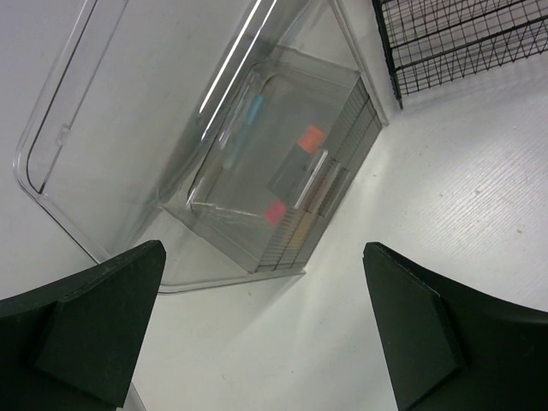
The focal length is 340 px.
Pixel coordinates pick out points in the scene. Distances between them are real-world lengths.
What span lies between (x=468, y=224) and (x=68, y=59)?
0.461 m

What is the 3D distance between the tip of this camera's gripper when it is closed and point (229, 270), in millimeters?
208

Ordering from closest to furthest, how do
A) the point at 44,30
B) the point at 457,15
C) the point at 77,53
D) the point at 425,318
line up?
1. the point at 425,318
2. the point at 77,53
3. the point at 44,30
4. the point at 457,15

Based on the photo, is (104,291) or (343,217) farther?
(343,217)

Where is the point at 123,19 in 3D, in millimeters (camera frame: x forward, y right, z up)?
(261, -121, 151)

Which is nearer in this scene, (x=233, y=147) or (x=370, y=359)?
(x=370, y=359)

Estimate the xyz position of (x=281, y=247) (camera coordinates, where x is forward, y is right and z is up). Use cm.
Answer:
(39.0, 0.6, -4.4)

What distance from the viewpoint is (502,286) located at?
39.2cm

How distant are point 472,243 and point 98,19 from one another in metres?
0.457

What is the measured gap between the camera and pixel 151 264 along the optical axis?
0.445ft

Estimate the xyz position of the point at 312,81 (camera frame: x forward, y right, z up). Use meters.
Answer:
(0.421, 0.045, 0.162)

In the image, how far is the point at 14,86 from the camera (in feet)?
1.336

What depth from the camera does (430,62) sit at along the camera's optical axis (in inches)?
18.03

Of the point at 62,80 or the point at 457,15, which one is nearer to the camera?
the point at 62,80

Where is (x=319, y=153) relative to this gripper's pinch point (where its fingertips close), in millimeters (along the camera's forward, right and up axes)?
(194, 50, 74)

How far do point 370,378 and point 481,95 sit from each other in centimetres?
39.8

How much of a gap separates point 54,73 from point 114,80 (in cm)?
5.4

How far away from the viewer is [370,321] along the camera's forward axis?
0.452m

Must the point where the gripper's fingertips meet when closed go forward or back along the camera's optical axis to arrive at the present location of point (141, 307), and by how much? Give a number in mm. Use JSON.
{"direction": "back", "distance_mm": 23}

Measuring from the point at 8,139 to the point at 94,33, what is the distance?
0.281m

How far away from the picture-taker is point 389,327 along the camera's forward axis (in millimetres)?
118

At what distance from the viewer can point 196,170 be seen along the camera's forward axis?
0.491 meters

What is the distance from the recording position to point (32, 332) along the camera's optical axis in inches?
2.78

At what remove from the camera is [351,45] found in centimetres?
29.6

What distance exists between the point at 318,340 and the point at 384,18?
1.576 ft

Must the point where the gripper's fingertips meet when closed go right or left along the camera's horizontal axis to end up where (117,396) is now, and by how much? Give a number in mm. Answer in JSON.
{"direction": "left", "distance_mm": 46}

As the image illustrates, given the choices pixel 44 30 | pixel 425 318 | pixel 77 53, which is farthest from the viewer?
pixel 44 30
